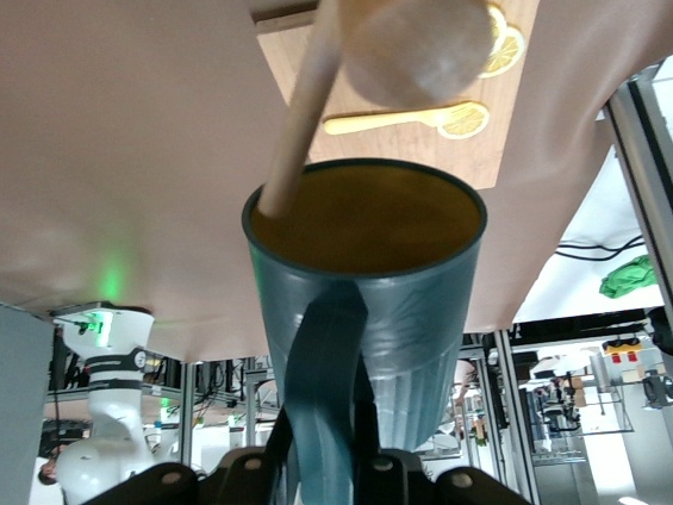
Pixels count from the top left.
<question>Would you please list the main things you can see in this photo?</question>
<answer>I can see a blue-grey cup with a handle, a black gripper, a wooden utensil, a wooden board, lemon slices, a yellow-handled utensil, a white robot arm, a green crumpled item and metal frames.</answer>
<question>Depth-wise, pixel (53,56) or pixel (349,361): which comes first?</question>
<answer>Pixel (349,361).</answer>
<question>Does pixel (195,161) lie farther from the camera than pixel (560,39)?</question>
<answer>Yes.</answer>
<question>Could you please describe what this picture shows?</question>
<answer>A robot gripper is holding a blue-grey pitcher-like cup by its handle, with a wooden-handled utensil above it, a wooden board with lemon slices on the table, and a white robot arm in a lab-like background.</answer>
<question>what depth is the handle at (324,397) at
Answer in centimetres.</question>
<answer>Approximately 11.4 cm.</answer>
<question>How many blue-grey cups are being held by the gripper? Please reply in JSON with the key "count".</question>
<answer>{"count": 1}</answer>
